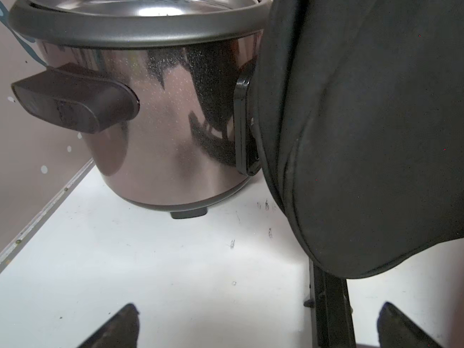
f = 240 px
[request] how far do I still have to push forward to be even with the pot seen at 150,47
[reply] 3.7 inches more.
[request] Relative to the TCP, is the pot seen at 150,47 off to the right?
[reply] no
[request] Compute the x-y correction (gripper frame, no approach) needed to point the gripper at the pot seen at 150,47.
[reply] It's 2.4 inches left and 3.5 inches up in the gripper's frame.
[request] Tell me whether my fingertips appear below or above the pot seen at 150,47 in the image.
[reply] In the image, the fingertips are below the pot seen at 150,47.
